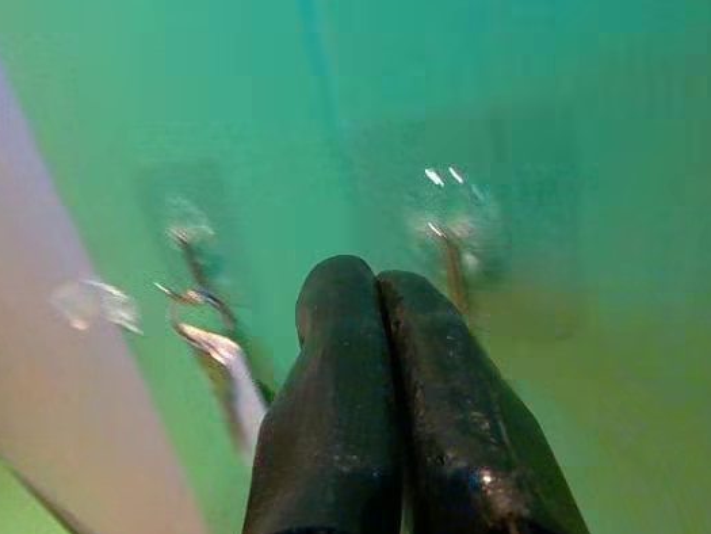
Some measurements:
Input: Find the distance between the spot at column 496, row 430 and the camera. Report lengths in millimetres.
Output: 62mm
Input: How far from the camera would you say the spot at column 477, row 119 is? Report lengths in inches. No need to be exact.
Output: 4in
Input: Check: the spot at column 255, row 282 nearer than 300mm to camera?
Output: yes
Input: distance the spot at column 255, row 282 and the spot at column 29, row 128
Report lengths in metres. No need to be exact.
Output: 0.14m
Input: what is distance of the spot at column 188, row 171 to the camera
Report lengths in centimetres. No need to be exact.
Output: 18cm
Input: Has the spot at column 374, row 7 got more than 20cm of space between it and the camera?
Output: no
